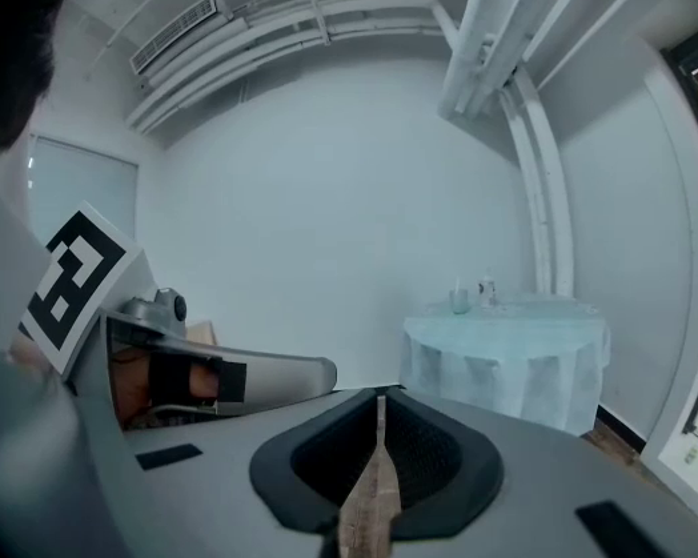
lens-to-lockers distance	Not in frame.
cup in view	True.
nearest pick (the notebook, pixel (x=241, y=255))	Not in this picture.
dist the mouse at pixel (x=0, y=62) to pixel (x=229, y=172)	No mouse visible.
